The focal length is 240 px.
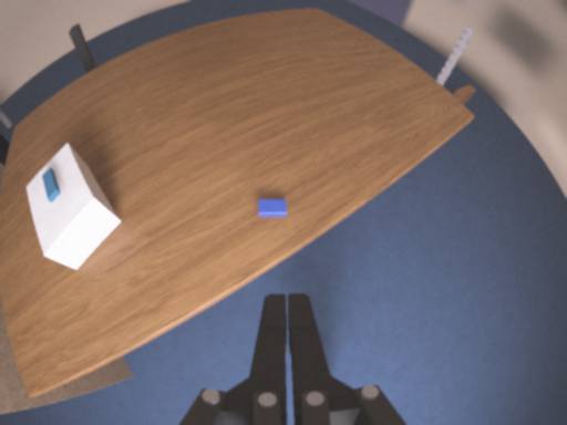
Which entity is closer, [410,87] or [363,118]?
[363,118]

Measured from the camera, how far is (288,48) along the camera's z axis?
1.997 ft

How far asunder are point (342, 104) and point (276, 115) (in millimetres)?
166

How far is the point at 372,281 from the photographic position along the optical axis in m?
1.084

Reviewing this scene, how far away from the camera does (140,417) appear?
2.210 ft

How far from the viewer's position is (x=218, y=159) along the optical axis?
402 millimetres

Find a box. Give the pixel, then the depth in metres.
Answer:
(70,210), 0.247 metres

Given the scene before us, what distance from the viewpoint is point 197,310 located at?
0.296 metres

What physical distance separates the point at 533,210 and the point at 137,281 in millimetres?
3042

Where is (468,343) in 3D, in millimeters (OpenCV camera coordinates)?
(1104, 781, 944)

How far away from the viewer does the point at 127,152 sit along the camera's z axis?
396 mm

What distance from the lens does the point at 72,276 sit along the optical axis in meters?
0.283

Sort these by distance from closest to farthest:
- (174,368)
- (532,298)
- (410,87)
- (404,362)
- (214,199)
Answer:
(214,199)
(410,87)
(174,368)
(404,362)
(532,298)

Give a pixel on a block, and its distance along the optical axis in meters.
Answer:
(272,207), 0.358 meters

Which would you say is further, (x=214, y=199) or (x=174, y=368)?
(x=174, y=368)

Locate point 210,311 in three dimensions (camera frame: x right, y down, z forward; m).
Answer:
(-0.325, 0.444, 0.962)

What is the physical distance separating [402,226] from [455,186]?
67.5 cm

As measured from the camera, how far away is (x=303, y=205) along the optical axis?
37.8 cm

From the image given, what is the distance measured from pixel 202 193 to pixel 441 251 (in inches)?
54.16
